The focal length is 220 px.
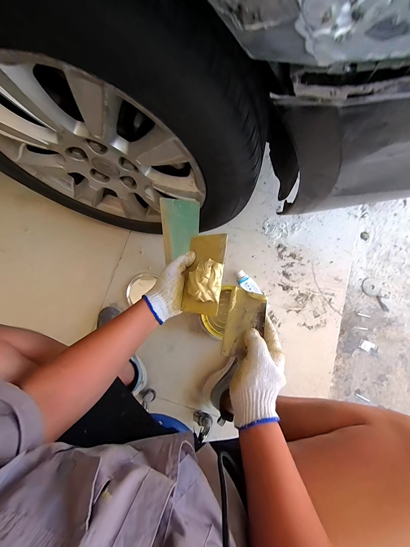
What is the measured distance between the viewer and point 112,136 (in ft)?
1.359

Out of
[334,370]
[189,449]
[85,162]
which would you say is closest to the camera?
[189,449]

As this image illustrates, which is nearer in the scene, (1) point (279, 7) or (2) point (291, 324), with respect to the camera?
(1) point (279, 7)

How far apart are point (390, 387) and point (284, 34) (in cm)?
96.4

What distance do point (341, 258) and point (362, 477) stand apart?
68.5 cm

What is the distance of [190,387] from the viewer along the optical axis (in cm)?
73.0

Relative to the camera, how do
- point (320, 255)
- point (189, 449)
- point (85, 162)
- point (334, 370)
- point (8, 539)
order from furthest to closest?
point (320, 255) → point (334, 370) → point (85, 162) → point (189, 449) → point (8, 539)

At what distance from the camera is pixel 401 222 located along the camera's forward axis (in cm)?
85.3

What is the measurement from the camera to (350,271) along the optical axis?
813mm

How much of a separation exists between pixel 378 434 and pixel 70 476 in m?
0.383

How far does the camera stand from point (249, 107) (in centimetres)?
33.2

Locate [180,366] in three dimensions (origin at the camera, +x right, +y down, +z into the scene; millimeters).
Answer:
(-82, 314, 756)

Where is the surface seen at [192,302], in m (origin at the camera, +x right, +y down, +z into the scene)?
(-0.024, 0.057, 0.446)

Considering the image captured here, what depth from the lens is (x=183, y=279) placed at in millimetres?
461

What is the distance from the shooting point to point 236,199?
48.8 cm

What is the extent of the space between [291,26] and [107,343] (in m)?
0.432

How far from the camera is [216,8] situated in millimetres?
174

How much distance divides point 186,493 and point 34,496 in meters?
0.166

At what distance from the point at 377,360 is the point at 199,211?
0.761m

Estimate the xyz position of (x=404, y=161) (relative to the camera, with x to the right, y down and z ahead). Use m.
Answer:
(0.272, -0.153, 0.307)

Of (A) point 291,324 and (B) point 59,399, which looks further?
(A) point 291,324

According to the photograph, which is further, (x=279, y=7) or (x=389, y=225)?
(x=389, y=225)

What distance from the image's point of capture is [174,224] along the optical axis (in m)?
0.598
